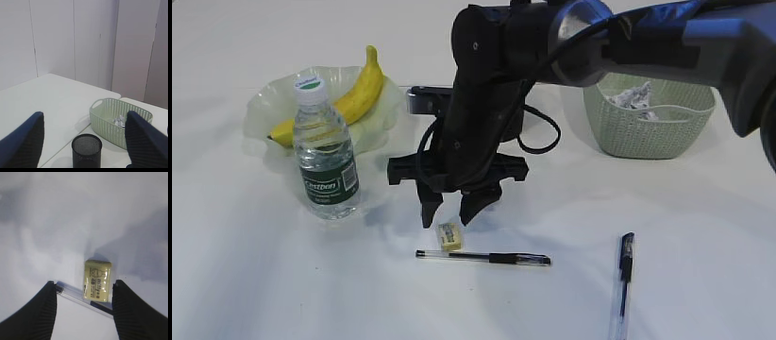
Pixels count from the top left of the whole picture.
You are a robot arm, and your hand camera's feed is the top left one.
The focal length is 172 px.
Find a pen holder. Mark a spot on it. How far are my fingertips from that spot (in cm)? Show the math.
Where the fingertips would meet: at (84, 124), depth ≈ 12.0 cm
Pen holder: at (87, 150), depth ≈ 53.4 cm
Forward = object depth - fingertip depth = 53.4 - 12.0 = 41.4 cm
Right of the fingertips ≈ 1.4 cm
Down from the fingertips ≈ 19.1 cm
Total distance = √(forward² + right² + down²) = √(41.4² + 1.4² + 19.1²) = 45.6 cm
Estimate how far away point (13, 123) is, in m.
0.779
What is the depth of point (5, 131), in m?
0.730
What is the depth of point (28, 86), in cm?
113.3
